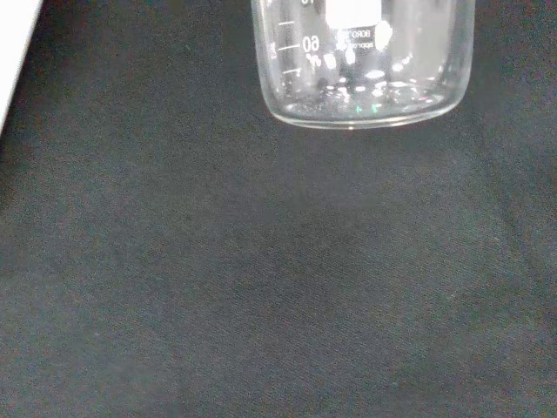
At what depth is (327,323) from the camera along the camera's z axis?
17.9 cm

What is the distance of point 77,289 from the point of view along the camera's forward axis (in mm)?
197

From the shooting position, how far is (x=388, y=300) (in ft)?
0.592

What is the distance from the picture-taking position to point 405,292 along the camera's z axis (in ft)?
0.595

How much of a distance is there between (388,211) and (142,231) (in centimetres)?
9.4

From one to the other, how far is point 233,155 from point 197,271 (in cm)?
5.2

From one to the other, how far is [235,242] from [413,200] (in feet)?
0.224

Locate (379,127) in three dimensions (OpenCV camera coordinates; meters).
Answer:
(0.040, -0.034, 0.217)

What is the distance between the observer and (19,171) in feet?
0.748

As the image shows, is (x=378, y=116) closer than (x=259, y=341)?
No

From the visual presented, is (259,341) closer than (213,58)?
Yes

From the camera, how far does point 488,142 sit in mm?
207

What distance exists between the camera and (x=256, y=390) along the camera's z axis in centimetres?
17.1

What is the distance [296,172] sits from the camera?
0.211m

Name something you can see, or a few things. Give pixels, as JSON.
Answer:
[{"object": "small clear glass beaker", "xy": [365, 60]}]

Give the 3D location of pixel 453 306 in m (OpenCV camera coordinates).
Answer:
(0.057, 0.032, 0.177)

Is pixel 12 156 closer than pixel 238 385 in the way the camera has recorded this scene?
No
